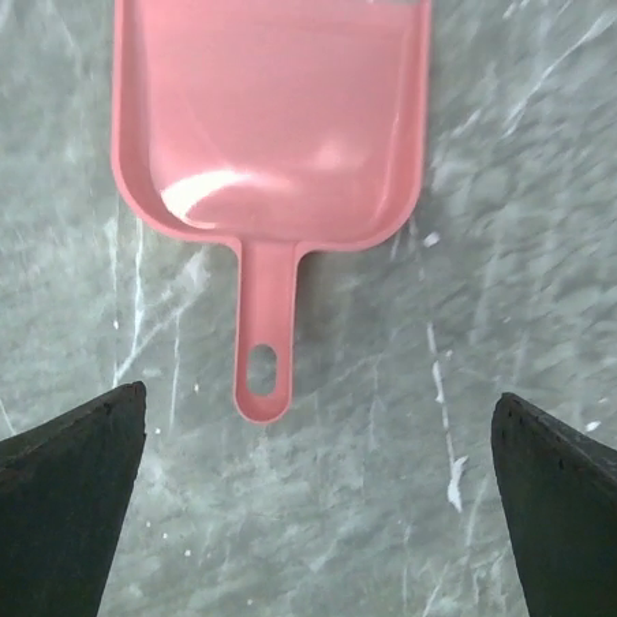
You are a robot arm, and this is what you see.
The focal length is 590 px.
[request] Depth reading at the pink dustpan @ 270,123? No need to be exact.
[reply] The range from the camera to the pink dustpan @ 270,123 is 29 cm.
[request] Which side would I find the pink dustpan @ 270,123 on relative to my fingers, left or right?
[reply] To bring the tool in line with the pink dustpan @ 270,123, nudge it left.
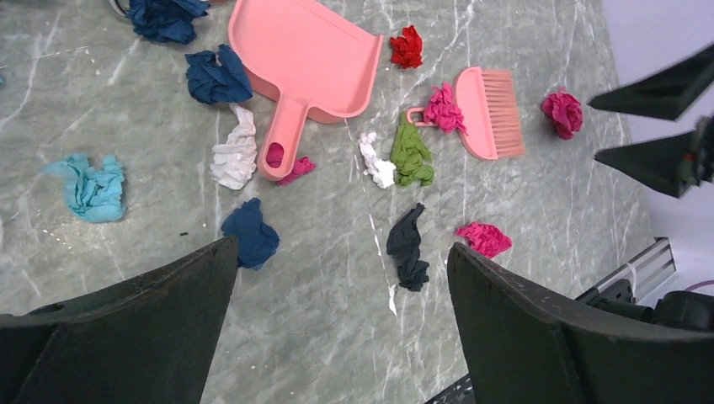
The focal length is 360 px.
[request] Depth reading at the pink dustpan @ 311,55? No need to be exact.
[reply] The range from the camera to the pink dustpan @ 311,55 is 36 cm.
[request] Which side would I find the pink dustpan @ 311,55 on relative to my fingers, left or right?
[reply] To bring the tool in line with the pink dustpan @ 311,55, nudge it left.
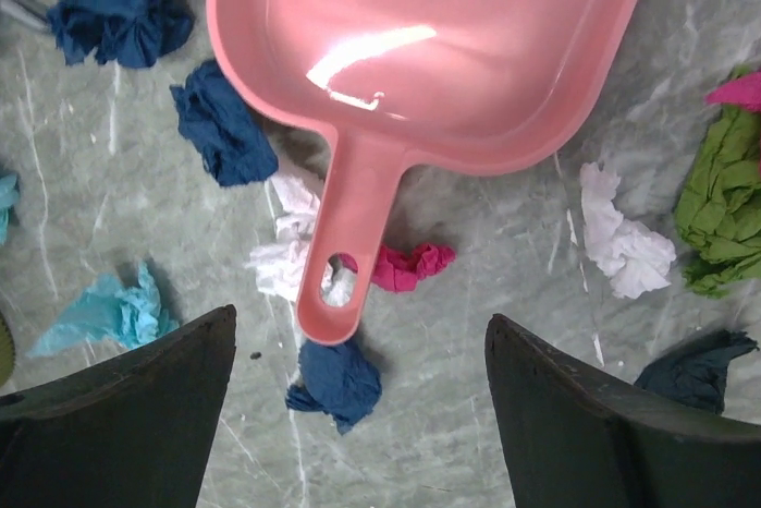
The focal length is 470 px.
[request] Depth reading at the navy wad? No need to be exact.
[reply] The range from the camera to the navy wad is 23 cm.
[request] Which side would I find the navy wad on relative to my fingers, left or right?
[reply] To bring the tool in line with the navy wad, nudge it left.
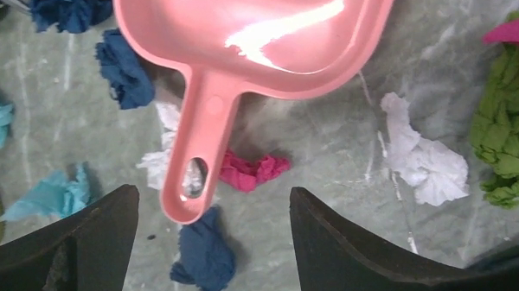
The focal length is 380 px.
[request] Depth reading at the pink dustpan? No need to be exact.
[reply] The range from the camera to the pink dustpan is 20 cm.
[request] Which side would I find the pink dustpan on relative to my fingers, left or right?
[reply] To bring the tool in line with the pink dustpan, nudge it right.
